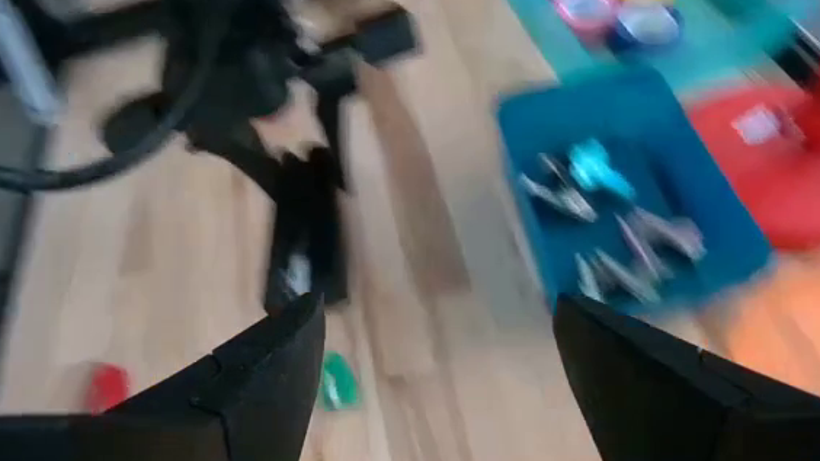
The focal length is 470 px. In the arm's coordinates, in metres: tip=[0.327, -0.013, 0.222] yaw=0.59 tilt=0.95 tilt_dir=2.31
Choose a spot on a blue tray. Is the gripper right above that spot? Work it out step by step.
Blue tray: pixel (618, 109)
Where the gripper would land: (492, 452)
Error right in the picture ≈ 0.130 m
Error up in the picture ≈ 0.254 m
Picture right, in the arm's axes = (cos(yaw), sin(yaw)) = (cos(0.59), sin(0.59)) = (0.831, 0.556)
Picture up, in the arm's axes = (-sin(yaw), cos(yaw)) = (-0.556, 0.831)
Move = error right × picture right + error up × picture up = 0.130 × (0.831, 0.556) + 0.254 × (-0.556, 0.831) = (-0.033, 0.283) m
Target = tip + move = (0.327, -0.013) + (-0.033, 0.283) = (0.294, 0.270) m
Distance to move = √((-0.033)² + 0.283²) = 0.285 m
Lined up (within 0.02 m)? 0.285 ≥ 0.02, so no
